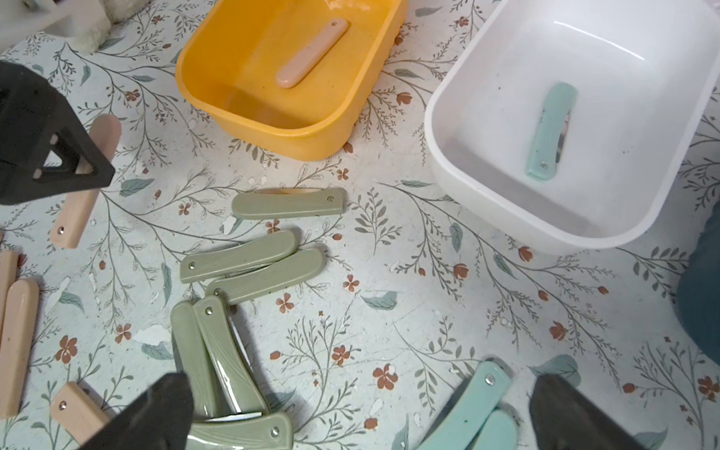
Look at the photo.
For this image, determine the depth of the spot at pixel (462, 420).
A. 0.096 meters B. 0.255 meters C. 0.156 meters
B.
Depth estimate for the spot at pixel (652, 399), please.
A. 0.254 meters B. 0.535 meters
A.
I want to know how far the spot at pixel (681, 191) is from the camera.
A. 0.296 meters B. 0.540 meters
A.
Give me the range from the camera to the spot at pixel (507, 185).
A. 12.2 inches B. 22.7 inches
A.
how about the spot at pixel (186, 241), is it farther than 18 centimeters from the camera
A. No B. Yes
B.
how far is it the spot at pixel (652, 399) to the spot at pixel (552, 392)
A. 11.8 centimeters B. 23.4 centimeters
B.
